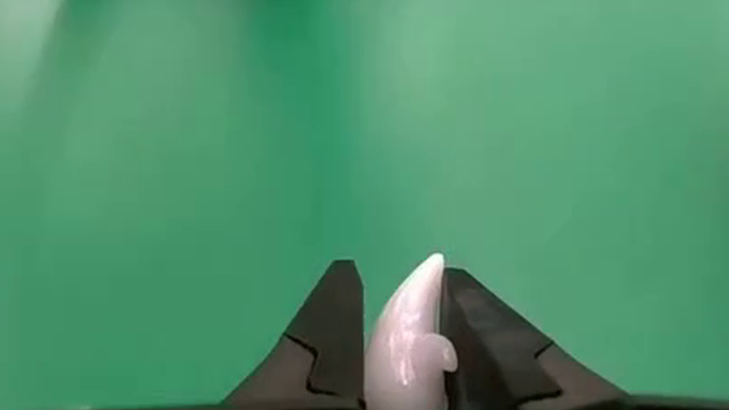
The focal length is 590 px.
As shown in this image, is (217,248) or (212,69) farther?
(212,69)

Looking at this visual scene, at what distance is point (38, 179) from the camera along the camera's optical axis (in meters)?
0.273

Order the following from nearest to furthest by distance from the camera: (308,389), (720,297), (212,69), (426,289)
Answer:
(308,389), (426,289), (720,297), (212,69)

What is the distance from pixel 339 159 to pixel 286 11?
0.128 m

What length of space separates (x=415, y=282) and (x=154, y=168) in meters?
0.200

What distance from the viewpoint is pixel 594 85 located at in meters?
0.295

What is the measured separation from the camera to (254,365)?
20.9 centimetres

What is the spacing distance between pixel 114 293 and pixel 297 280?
73mm

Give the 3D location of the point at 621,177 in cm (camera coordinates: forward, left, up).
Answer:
(25.7, -11.1, 1.2)

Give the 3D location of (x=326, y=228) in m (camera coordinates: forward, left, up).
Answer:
(0.247, 0.016, -0.010)

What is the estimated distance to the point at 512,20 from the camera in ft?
1.089

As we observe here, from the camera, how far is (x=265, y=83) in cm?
30.9

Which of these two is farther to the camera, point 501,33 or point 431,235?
point 501,33

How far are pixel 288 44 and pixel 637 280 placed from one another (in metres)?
0.216

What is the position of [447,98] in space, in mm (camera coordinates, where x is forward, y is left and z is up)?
(294, -41, 53)

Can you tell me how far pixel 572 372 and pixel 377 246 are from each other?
173mm

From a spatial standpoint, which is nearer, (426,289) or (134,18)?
(426,289)

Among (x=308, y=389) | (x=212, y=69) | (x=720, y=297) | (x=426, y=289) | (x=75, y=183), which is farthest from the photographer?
(x=212, y=69)

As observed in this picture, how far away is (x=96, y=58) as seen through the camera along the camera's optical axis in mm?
331

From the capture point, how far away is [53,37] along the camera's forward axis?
348 mm

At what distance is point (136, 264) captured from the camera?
0.240m

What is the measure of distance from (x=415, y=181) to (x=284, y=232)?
0.061 meters

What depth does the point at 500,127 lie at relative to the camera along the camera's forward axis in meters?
0.279
